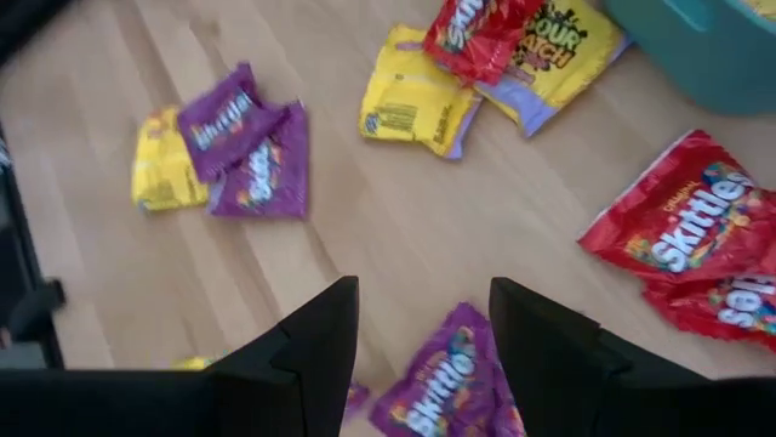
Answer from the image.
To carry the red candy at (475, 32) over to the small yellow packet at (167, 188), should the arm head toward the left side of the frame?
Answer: Yes
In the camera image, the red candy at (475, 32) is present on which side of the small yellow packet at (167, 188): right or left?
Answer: Right
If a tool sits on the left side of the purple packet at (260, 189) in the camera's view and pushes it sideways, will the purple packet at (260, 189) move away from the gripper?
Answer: No
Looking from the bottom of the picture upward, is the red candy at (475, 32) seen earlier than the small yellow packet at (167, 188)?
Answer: No
